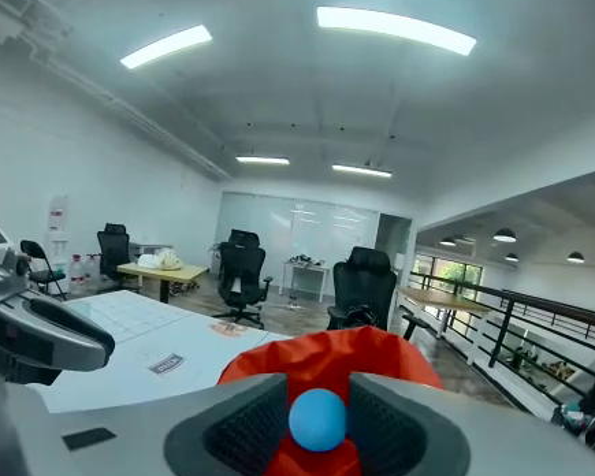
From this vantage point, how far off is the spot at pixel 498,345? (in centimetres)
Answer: 146.4 cm
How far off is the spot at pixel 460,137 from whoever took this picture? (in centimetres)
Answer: 308.2 cm
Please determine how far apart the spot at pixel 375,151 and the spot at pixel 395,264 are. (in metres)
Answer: 2.908 m
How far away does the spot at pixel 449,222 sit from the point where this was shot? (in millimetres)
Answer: 3472 mm
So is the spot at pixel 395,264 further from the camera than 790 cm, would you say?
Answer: No
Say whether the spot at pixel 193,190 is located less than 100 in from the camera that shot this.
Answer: No
